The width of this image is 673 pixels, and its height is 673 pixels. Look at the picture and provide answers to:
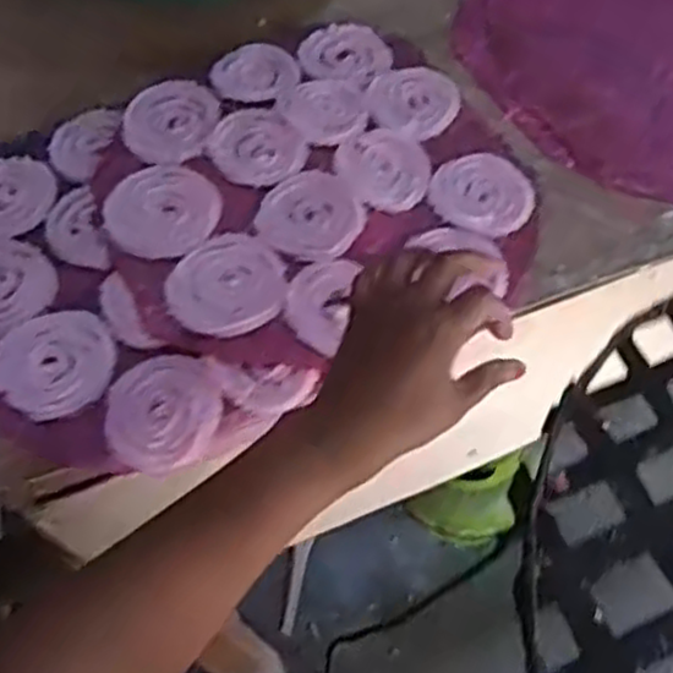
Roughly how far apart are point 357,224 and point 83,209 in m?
0.21

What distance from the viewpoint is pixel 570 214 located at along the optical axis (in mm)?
648

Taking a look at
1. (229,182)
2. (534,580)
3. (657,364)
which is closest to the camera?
(534,580)

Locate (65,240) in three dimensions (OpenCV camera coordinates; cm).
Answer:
(-19.6, -7.4, 64.9)

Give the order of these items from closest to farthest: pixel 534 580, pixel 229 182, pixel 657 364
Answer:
pixel 534 580, pixel 657 364, pixel 229 182

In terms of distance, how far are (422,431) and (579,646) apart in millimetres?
144

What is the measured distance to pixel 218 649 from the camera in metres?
1.39

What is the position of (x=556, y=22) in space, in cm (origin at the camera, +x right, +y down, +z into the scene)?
(20.2, -28.9, 74.1)

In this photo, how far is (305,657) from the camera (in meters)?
1.44

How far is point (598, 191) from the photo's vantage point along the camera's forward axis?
638 mm

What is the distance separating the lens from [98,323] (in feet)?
2.01

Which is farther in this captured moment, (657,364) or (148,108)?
(148,108)

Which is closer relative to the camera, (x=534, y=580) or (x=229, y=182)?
(x=534, y=580)

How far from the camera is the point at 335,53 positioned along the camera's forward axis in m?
0.73

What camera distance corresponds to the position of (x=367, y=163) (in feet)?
2.17

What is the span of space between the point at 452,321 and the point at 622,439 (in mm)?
111

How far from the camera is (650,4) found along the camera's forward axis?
29.22 inches

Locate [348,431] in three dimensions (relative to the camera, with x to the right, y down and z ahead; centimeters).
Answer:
(0.8, 4.9, 47.4)

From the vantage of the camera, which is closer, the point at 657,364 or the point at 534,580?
the point at 534,580

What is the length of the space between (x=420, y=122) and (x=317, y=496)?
1.142 feet

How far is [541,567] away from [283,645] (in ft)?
3.63

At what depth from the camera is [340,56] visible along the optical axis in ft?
2.38

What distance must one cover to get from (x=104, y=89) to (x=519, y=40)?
0.38 m
